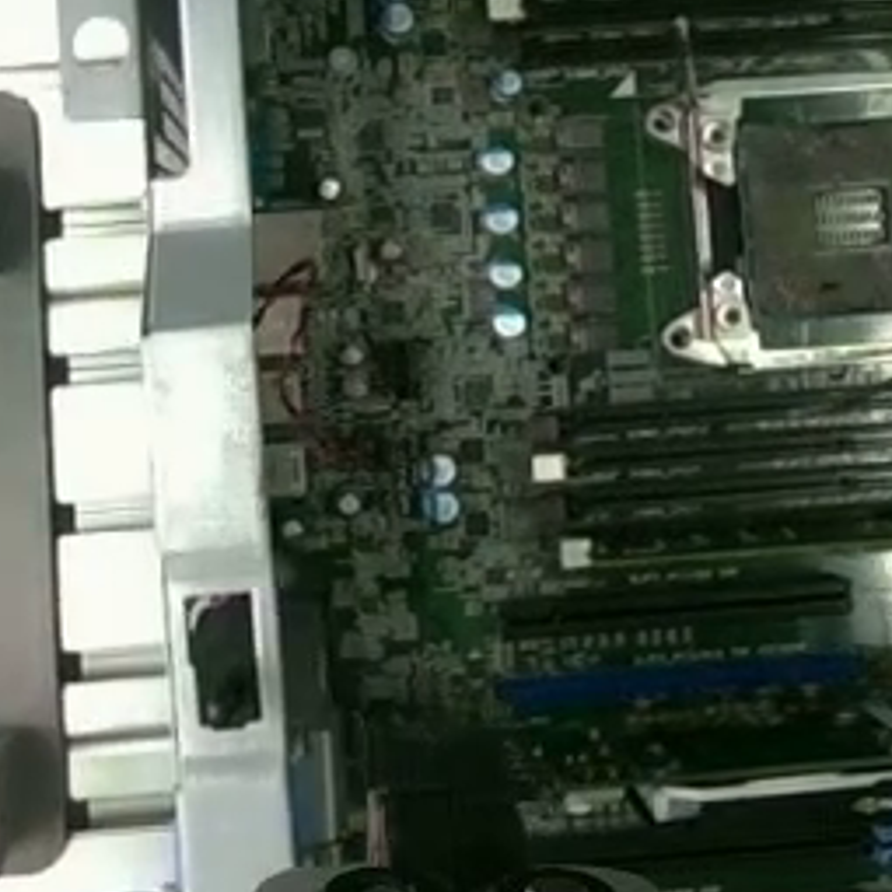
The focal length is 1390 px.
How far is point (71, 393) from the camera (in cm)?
37.4
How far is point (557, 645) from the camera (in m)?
0.355
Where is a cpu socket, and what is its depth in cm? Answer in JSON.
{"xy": [858, 208], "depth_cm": 35.8}
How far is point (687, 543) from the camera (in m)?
0.356
